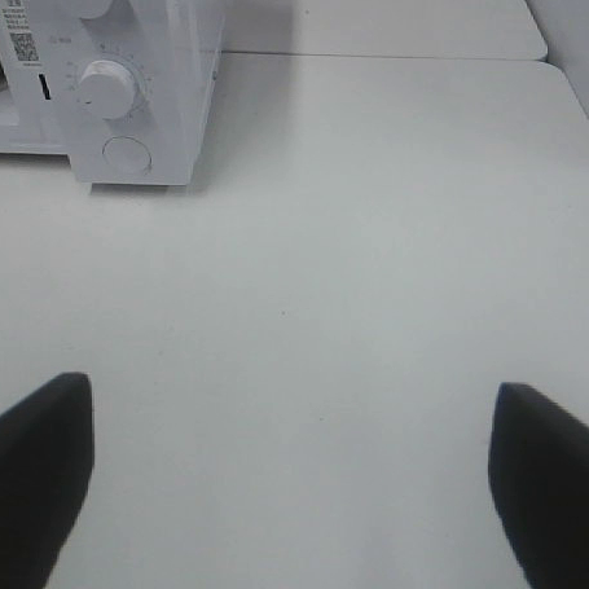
**Question:** Relative to the microwave @ <82, 64>, how far left/right, up/down and forward/back is the round button @ <127, 155>, using the camera's directions? Use cm.
**Answer:** 2 right; 5 down; 5 forward

**Question:** The round button @ <127, 155> wider than 2 centimetres? Write 1 for yes and 0 for no.
**Answer:** 1

